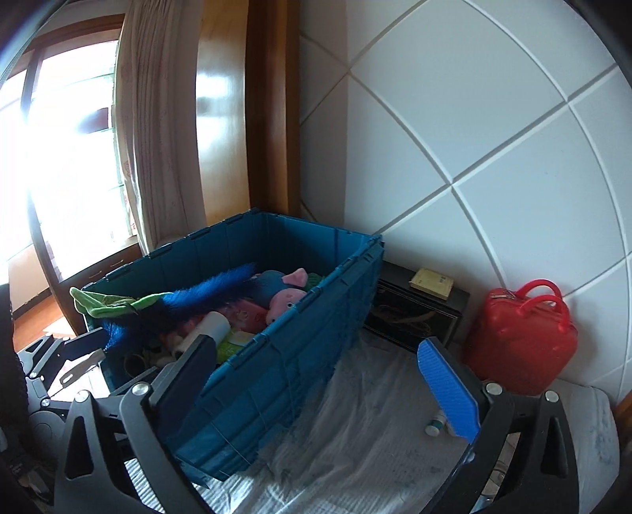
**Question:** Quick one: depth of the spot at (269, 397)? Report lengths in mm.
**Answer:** Close to 267 mm.

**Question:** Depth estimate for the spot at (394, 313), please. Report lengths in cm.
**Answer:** Approximately 58.1 cm.

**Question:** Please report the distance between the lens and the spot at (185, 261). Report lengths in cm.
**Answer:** Somewhere near 52.3 cm.

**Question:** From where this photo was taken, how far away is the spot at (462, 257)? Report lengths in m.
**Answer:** 0.538 m, roughly.

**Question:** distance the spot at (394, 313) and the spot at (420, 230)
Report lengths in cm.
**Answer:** It comes to 22.4 cm.

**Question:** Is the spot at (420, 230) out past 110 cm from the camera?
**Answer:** No

